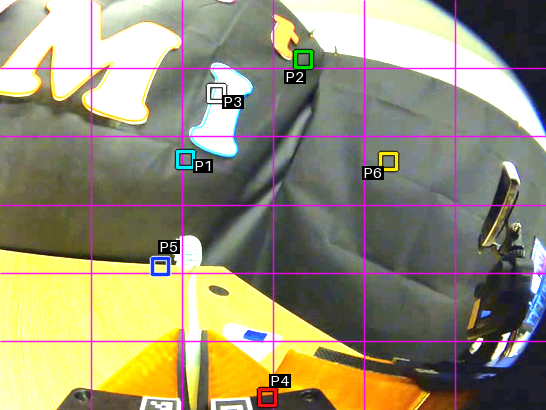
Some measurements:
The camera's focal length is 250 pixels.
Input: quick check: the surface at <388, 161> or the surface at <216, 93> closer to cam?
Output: the surface at <216, 93>
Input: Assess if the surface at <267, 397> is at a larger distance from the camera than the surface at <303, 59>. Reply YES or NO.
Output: NO
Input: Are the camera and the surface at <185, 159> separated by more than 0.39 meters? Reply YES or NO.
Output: YES
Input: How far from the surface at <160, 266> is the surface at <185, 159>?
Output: 0.305 meters
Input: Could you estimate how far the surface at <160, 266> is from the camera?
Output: 0.526 meters
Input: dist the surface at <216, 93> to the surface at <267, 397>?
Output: 0.667 meters
